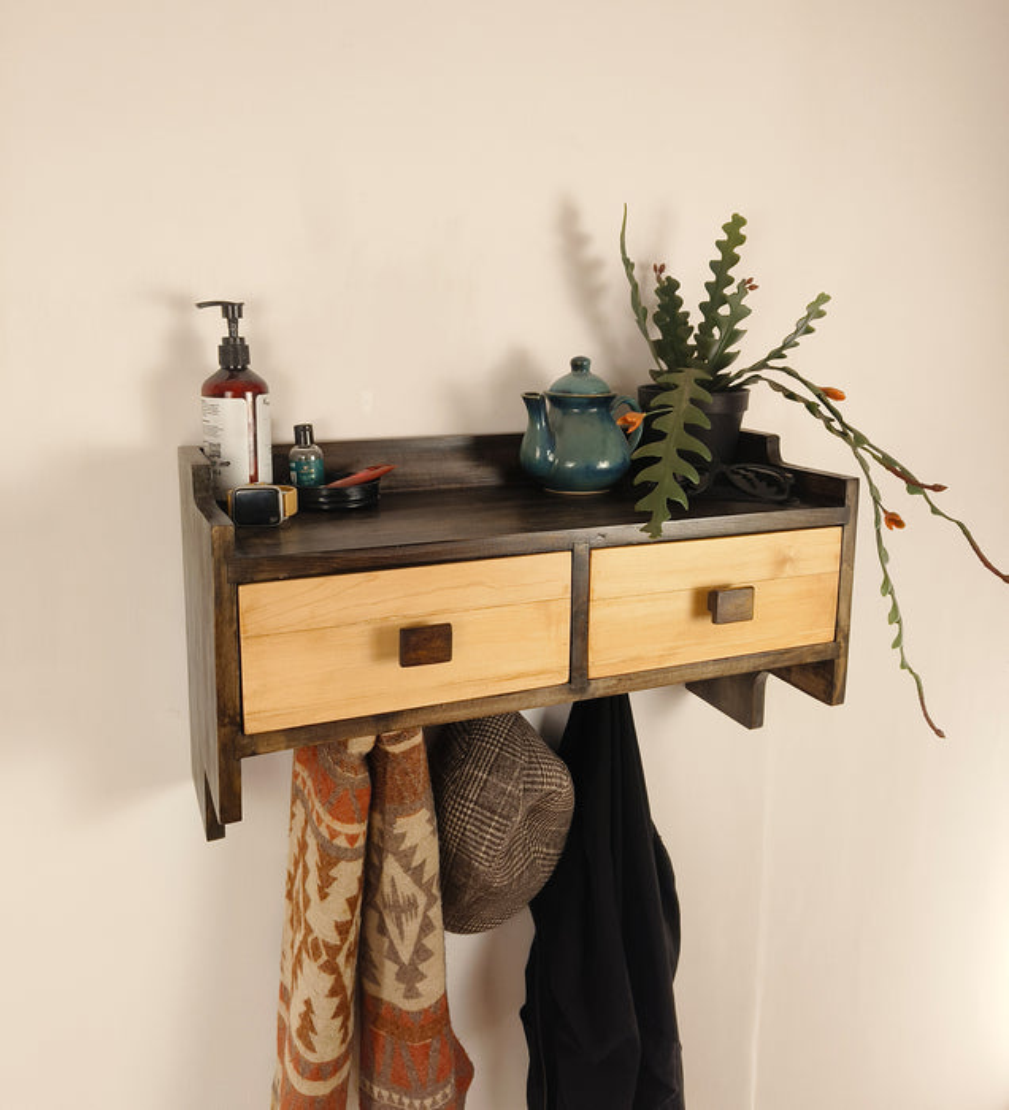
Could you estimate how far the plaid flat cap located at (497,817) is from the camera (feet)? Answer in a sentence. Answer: The plaid flat cap located at (497,817) has a depth from the camera of 5.8 feet.
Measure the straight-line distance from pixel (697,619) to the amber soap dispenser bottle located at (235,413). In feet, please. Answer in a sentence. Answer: The amber soap dispenser bottle located at (235,413) lies at a distance from pixel (697,619) of about 1.7 feet.
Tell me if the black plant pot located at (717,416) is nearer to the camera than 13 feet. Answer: yes
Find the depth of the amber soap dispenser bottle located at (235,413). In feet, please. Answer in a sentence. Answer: From the look of it, the amber soap dispenser bottle located at (235,413) is 5.2 feet from the camera.
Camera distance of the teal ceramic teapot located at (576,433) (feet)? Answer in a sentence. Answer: The teal ceramic teapot located at (576,433) lies at roughly 5.6 feet from the camera.
